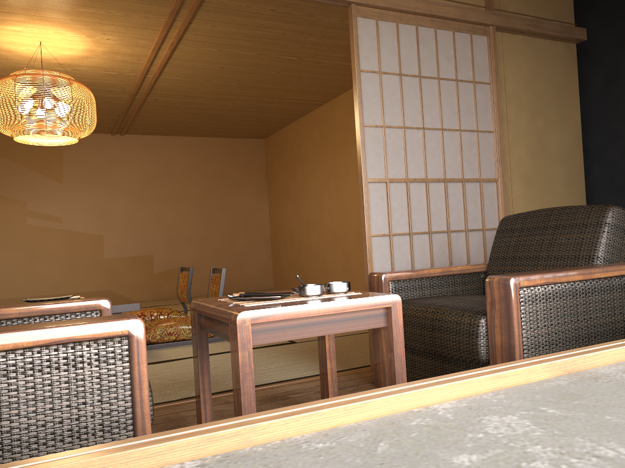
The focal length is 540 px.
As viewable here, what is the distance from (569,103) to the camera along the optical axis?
365 cm

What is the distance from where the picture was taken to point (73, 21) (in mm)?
4145

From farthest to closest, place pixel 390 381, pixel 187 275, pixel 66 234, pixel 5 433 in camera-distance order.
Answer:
pixel 66 234 > pixel 187 275 > pixel 390 381 > pixel 5 433

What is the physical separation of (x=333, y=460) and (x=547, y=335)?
1296mm

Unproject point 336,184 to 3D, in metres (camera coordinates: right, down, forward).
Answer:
(0.30, -0.77, 6.85)

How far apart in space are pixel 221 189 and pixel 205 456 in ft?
26.5

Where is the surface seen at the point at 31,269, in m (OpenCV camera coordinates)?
(-3.86, 0.34, 7.43)

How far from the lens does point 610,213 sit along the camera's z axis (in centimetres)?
216

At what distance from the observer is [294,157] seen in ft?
26.1

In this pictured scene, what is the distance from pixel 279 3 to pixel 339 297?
3.10m

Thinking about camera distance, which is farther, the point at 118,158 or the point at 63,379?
the point at 118,158

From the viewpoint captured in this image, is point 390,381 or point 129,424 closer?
point 129,424

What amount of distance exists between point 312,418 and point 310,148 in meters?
6.80

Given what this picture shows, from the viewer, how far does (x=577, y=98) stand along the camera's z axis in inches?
145

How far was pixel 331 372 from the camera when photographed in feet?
6.90

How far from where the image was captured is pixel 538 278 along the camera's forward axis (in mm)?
1781

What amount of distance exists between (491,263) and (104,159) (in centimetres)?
669

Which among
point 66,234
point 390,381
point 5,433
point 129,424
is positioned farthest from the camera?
point 66,234

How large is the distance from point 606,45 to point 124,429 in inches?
159

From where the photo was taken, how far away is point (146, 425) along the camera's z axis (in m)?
1.23

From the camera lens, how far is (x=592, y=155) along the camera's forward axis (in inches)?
156

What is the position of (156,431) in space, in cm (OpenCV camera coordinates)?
(-59, 71, 205)

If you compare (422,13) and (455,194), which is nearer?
(422,13)
